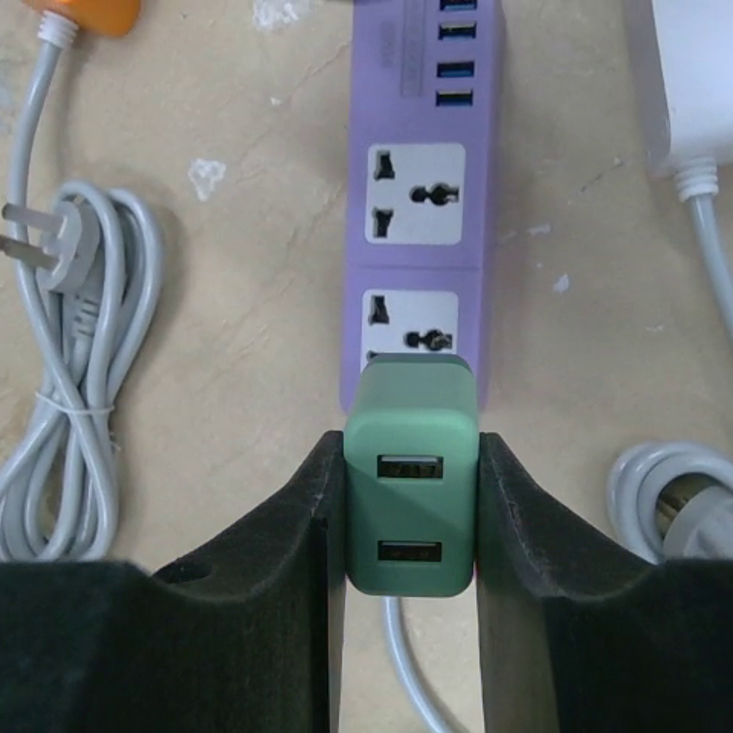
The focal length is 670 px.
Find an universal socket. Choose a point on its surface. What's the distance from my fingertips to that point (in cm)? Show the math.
Where the fingertips would meet: pixel (414, 445), depth ≈ 15.0 cm
Universal socket: pixel (420, 184), depth ≈ 22.4 cm
Ahead = object depth - fingertip depth = 22.4 - 15.0 = 7.4 cm
Right of the fingertips ≈ 0.1 cm
Down from the fingertips ≈ -8.0 cm
Straight-line distance = sqrt(ahead^2 + right^2 + down^2) = sqrt(7.4^2 + 0.1^2 + (-8.0)^2) = 10.9 cm
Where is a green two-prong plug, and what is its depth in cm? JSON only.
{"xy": [411, 439], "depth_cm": 12.3}
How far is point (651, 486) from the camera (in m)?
0.222
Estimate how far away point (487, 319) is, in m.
0.239
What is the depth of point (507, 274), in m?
0.250
